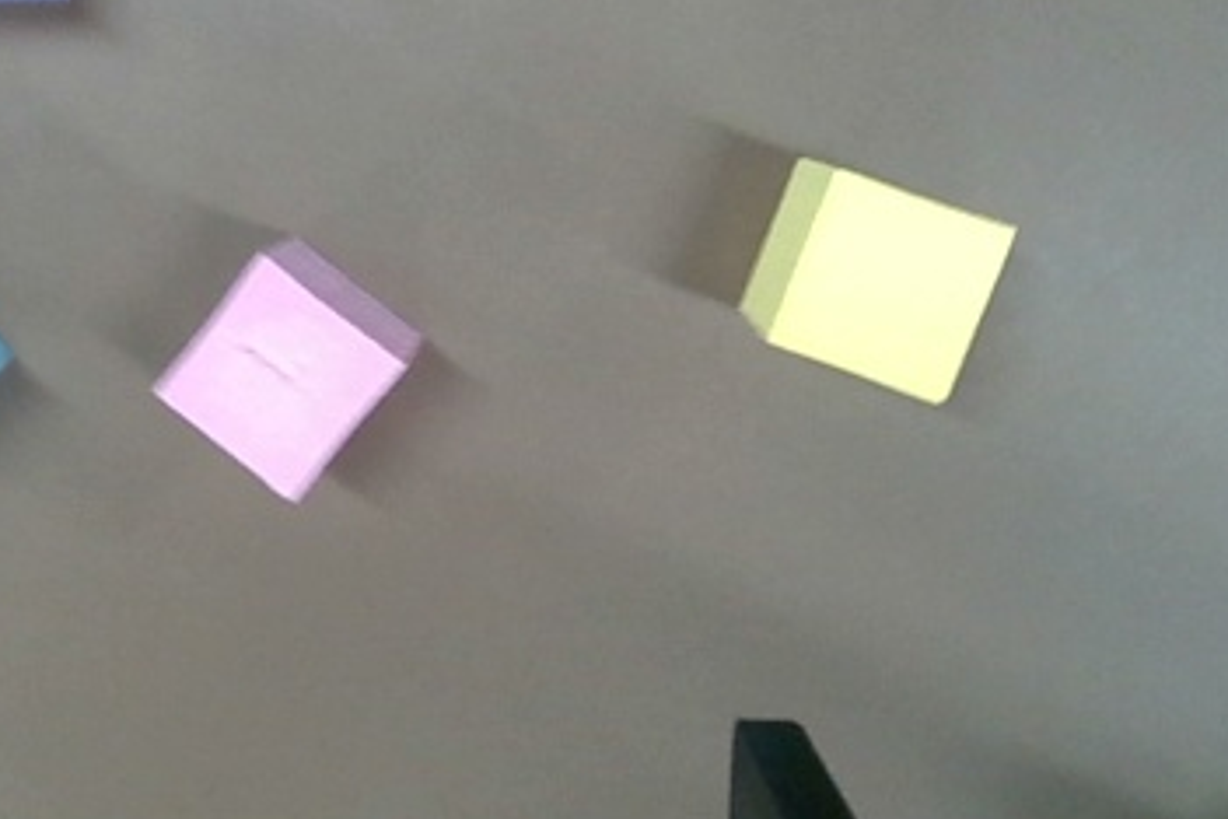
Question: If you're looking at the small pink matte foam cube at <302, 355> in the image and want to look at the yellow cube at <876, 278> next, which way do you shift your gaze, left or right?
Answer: right

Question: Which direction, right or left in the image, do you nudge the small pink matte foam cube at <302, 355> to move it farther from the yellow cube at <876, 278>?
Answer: left

